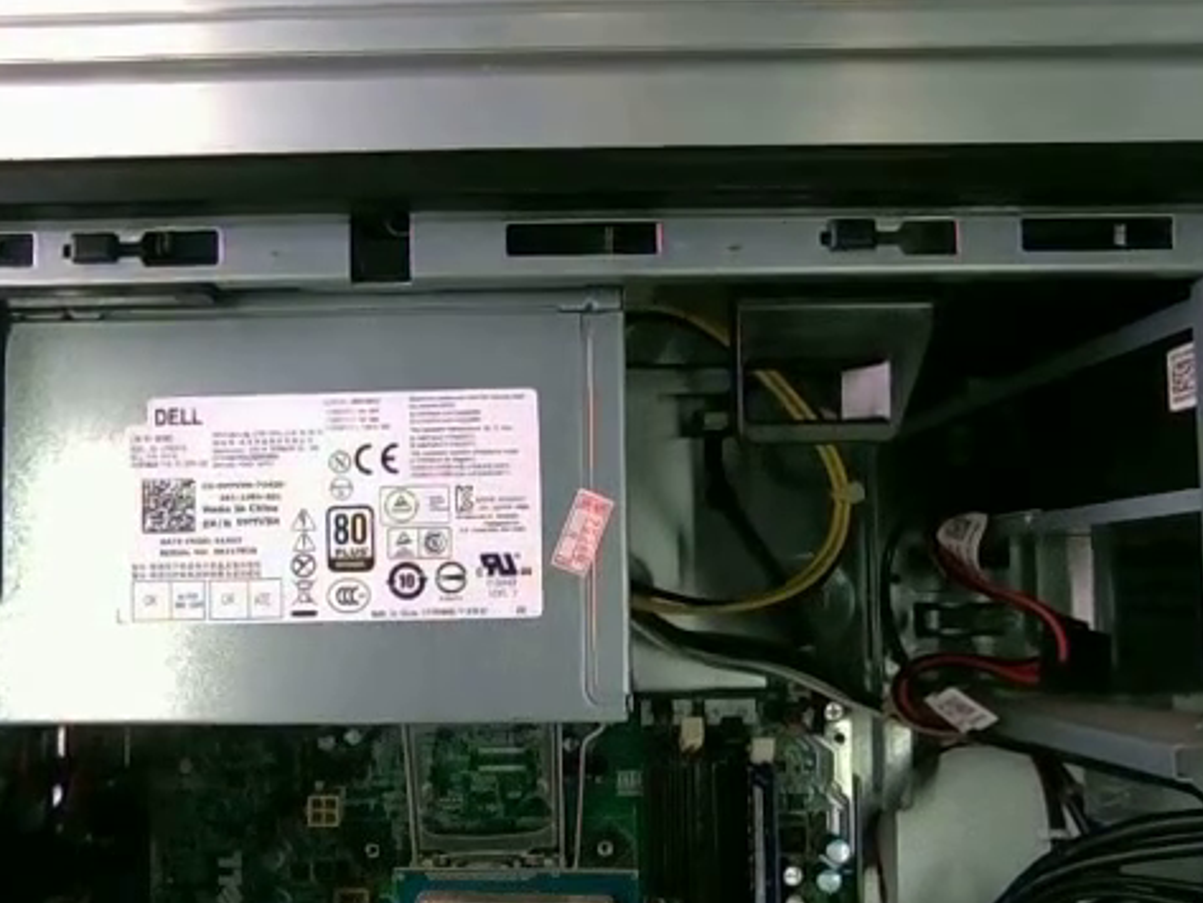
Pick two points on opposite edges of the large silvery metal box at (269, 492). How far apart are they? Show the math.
True span ≈ 7.9 cm
Opposite edges: (266, 302), (274, 721)
Span in pixels = √((274 - 266)² + (721 - 302)²) = 419 px
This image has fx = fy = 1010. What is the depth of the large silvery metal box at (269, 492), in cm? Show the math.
Depth = focal length · true span / span in pixels = 1010 · 7.9 / 419 = 19.0 cm
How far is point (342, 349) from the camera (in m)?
0.189
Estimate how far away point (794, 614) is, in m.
0.336
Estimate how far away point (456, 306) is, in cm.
18.8
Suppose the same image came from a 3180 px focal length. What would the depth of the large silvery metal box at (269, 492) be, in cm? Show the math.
Depth = focal length · true span / span in pixels = 3180 · 7.9 / 419 = 60.0 cm
